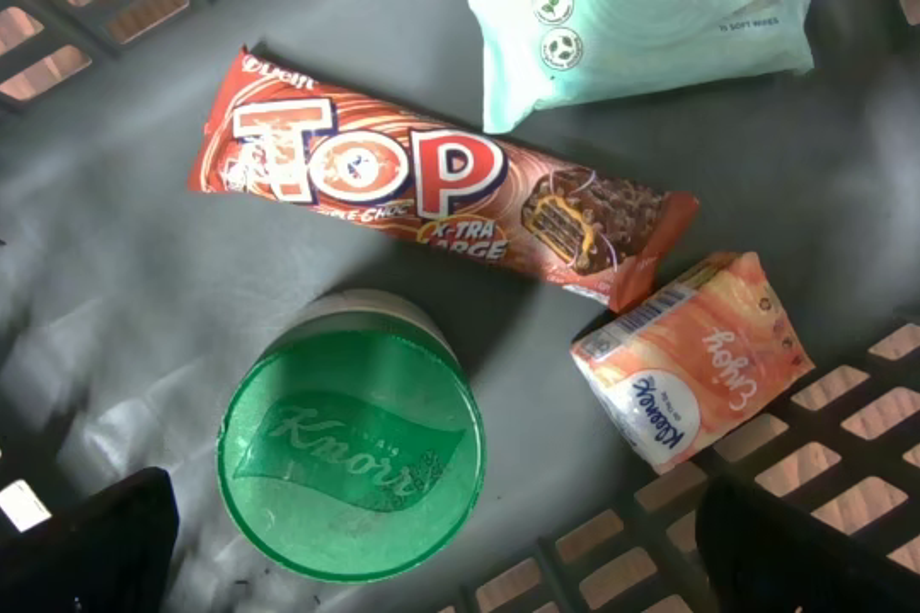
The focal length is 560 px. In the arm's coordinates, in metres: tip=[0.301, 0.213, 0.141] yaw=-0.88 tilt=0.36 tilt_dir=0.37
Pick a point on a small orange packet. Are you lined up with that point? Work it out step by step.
Small orange packet: pixel (699, 356)
Where the gripper would land: (409, 426)
Error right in the image ≈ 0.107 m
Error up in the image ≈ 0.006 m
Image right, in the arm's axes = (cos(yaw), sin(yaw)) = (cos(-0.88), sin(-0.88)) = (0.637, -0.771)
Image up, in the arm's axes = (-sin(yaw), cos(yaw)) = (0.771, 0.637)
Move = error right * image right + error up * image up = 0.107 * (0.637, -0.771) + 0.006 * (0.771, 0.637) = (0.073, -0.079) m
New position = tip + move = (0.301, 0.213) + (0.073, -0.079) = (0.374, 0.134) m
Length of the move = sqrt(0.073^2 + (-0.079)^2) = 0.108 m
Lined up (within 0.02 m)? 0.108 >= 0.02, so no
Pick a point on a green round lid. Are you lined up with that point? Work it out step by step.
Green round lid: pixel (351, 460)
Where the gripper would land: (409, 426)
Error right in the image ≈ -0.015 m
Error up in the image ≈ -0.009 m
Image right, in the arm's axes = (cos(yaw), sin(yaw)) = (cos(-0.88), sin(-0.88)) = (0.637, -0.771)
Image up, in the arm's axes = (-sin(yaw), cos(yaw)) = (0.771, 0.637)
Move = error right * image right + error up * image up = -0.015 * (0.637, -0.771) + (-0.009) * (0.771, 0.637) = (-0.016, 0.006) m
New position = tip + move = (0.301, 0.213) + (-0.016, 0.006) = (0.285, 0.219) m
Length of the move = sqrt((-0.016)^2 + 0.006^2) = 0.017 m
Lined up (within 0.02 m)? 0.017 < 0.02, so yes
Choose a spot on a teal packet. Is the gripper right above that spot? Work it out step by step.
Teal packet: pixel (575, 51)
Where the gripper would land: (409, 426)
Error right in the image ≈ 0.060 m
Error up in the image ≈ 0.110 m
Image right, in the arm's axes = (cos(yaw), sin(yaw)) = (cos(-0.88), sin(-0.88)) = (0.637, -0.771)
Image up, in the arm's axes = (-sin(yaw), cos(yaw)) = (0.771, 0.637)
Move = error right * image right + error up * image up = 0.060 * (0.637, -0.771) + 0.110 * (0.771, 0.637) = (0.123, 0.024) m
New position = tip + move = (0.301, 0.213) + (0.123, 0.024) = (0.424, 0.237) m
Length of the move = sqrt(0.123^2 + 0.024^2) = 0.125 m
Lined up (within 0.02 m)? 0.125 >= 0.02, so no
